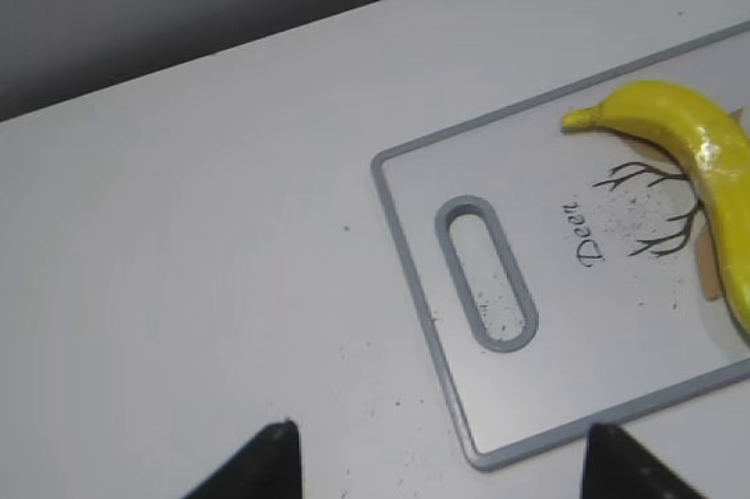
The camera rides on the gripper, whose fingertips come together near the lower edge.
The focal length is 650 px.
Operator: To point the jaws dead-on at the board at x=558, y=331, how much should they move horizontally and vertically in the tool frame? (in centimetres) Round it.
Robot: Right 7 centimetres, down 8 centimetres.
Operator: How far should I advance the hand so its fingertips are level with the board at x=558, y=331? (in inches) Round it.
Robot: 10 inches.
